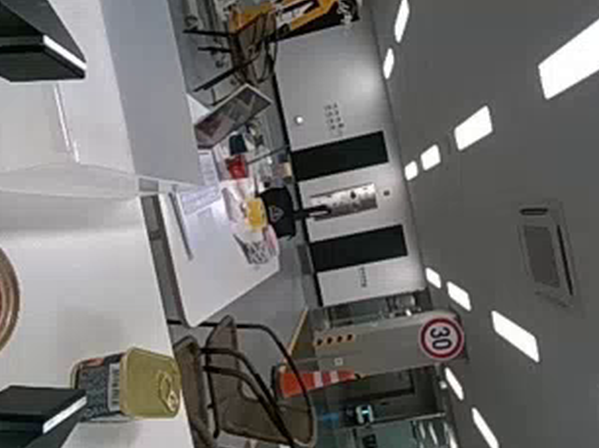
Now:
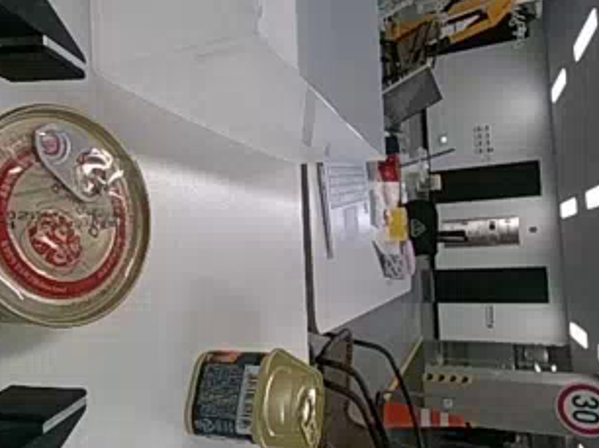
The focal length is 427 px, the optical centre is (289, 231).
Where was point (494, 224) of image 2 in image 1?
[354, 192]
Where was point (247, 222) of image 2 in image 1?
[97, 257]
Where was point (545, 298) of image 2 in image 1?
[404, 251]
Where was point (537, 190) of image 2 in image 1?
[385, 157]
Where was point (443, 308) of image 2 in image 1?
[322, 276]
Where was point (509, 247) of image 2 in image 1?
[369, 212]
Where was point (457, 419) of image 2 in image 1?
[346, 373]
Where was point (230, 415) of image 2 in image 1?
[102, 401]
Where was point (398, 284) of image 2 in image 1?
[265, 267]
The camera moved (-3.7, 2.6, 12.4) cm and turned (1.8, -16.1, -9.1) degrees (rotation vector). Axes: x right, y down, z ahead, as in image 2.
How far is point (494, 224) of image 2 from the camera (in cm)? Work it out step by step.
Match in image 1: (354, 192)
Lens distortion: small
With the camera's turn undone = (354, 192) rotated by (-1.8, 16.1, 9.1) degrees = (490, 224)
Disparity in x = 490 - 494 = -4 px, too small to triangulate
Depth by eye: about 690.5 cm
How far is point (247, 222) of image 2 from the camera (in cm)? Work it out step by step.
Match in image 1: (97, 257)
Lens distortion: small
With the camera's turn undone = (97, 257) rotated by (-1.8, 16.1, 9.1) degrees = (225, 249)
Disparity in y = 249 - 222 = 27 px
Pixels from centre = 249 - 231 = 18 px
Depth = (focal length * move down - pixels from centre * move ahead) / disparity = (427 * 2.6 - 18 * 12.4) / 27 = (1110.2 - 223.2) / 27 = 887 / 27 = 32.9 cm
